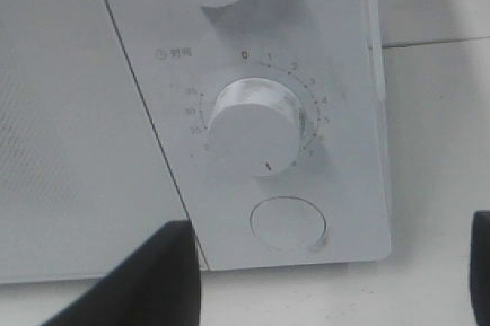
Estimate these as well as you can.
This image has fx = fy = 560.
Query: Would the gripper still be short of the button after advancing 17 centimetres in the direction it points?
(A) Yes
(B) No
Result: (B)
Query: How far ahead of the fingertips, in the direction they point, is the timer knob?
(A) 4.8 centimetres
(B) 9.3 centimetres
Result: (B)
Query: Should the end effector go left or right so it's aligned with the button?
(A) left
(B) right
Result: (A)
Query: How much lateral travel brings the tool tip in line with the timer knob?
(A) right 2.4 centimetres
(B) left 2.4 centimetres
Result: (B)
